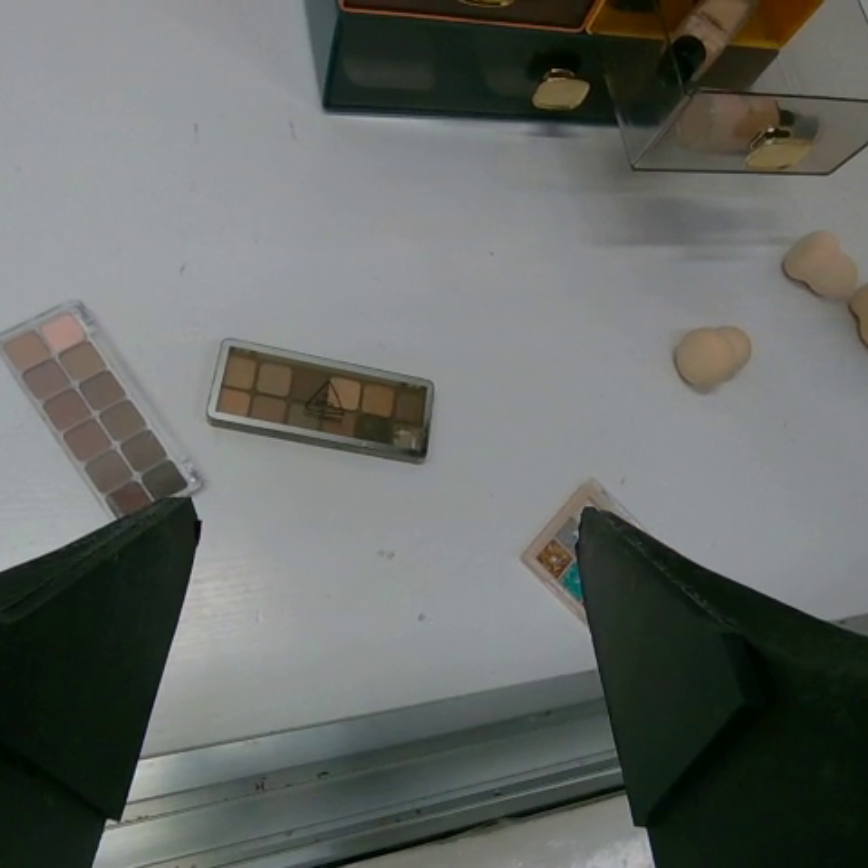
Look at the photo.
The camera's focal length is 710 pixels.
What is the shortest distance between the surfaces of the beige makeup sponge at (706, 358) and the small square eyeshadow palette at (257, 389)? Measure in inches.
7 in
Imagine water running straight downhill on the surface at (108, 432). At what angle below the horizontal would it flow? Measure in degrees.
1°
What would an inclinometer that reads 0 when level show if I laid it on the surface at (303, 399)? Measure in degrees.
1°
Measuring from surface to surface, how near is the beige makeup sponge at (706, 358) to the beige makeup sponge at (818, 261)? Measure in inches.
4 in
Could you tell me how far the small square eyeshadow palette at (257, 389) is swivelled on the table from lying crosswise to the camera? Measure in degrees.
5°
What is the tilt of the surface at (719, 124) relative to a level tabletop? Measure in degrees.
86°
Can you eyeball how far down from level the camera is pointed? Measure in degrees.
65°
